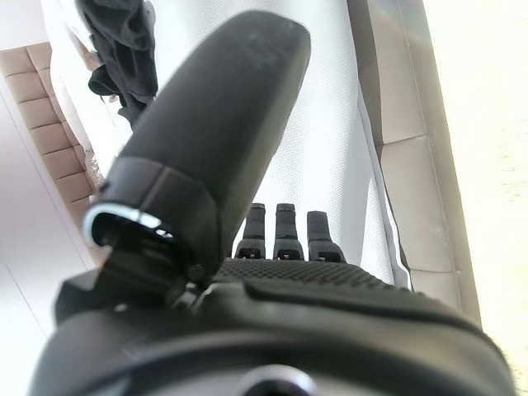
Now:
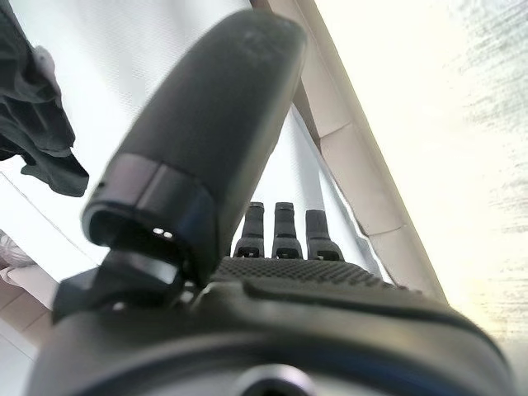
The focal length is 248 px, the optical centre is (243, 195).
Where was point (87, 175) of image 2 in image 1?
hidden
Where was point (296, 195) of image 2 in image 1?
[340, 199]
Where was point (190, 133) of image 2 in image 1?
on the gripper
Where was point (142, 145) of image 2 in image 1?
on the gripper
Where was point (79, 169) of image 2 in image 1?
hidden
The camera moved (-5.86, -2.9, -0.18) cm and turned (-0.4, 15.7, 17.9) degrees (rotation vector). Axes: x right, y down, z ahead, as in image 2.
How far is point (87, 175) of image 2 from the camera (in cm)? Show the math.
In image 1: hidden, so can't triangulate
Depth ≈ 46.5 cm
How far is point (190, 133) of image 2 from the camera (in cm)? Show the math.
In image 1: it moves with the camera, so can't triangulate
Depth ≈ 5.7 cm
